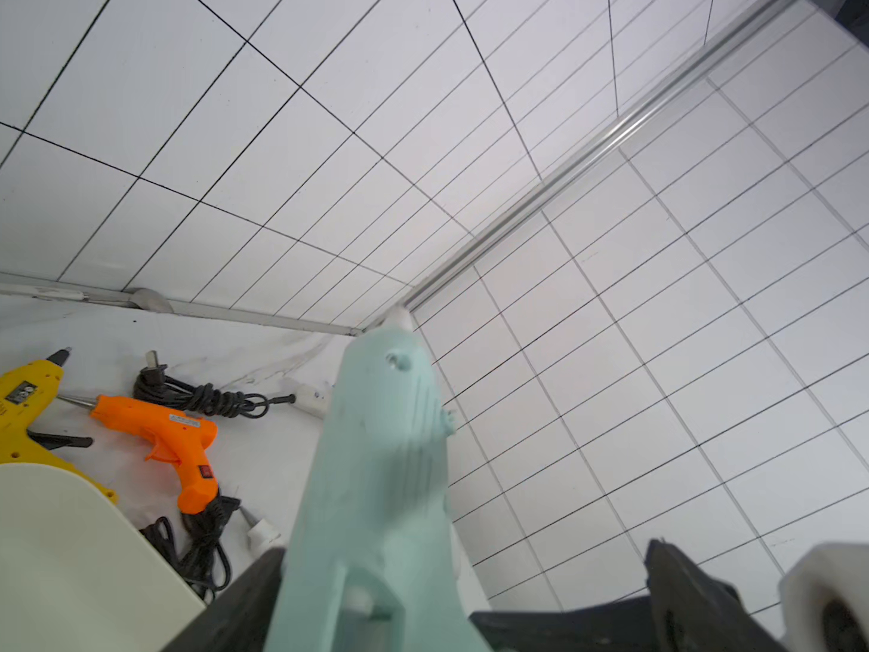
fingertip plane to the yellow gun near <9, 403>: 0.186 metres
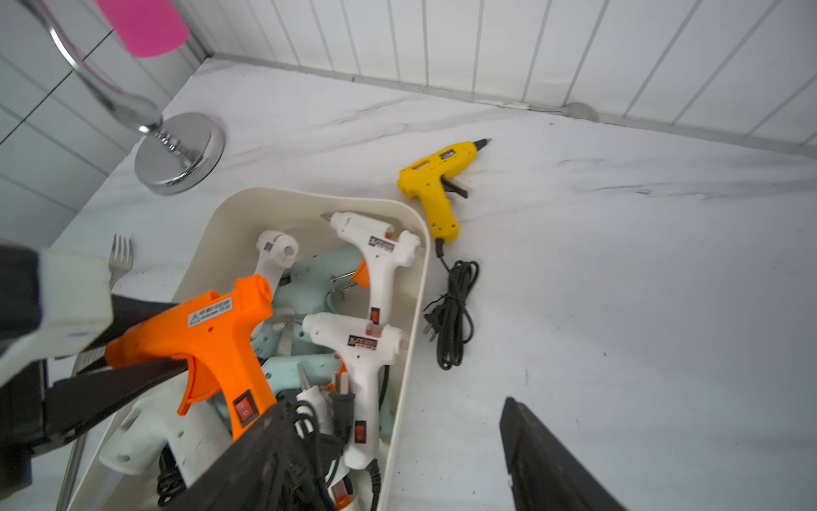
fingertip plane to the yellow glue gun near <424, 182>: 0.304 metres
